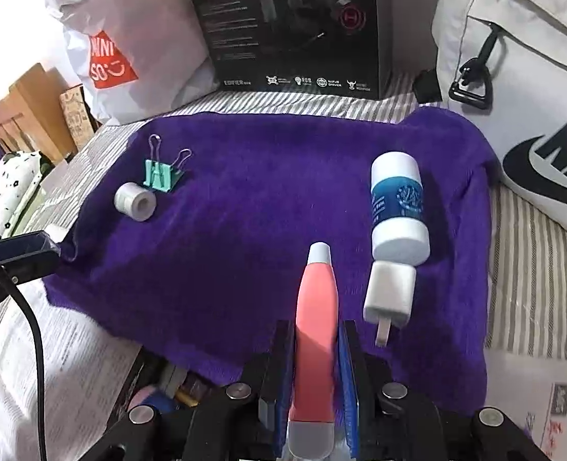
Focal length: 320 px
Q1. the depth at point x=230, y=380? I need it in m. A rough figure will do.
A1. about 0.14 meters

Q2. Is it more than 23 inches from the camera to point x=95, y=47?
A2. no

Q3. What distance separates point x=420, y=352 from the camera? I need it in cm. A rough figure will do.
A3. about 16 centimeters

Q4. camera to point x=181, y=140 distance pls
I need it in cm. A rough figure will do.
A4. about 31 centimeters

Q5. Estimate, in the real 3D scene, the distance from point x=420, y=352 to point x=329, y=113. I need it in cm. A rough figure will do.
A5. about 25 centimeters

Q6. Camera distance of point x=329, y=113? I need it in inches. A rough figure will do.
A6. about 13 inches

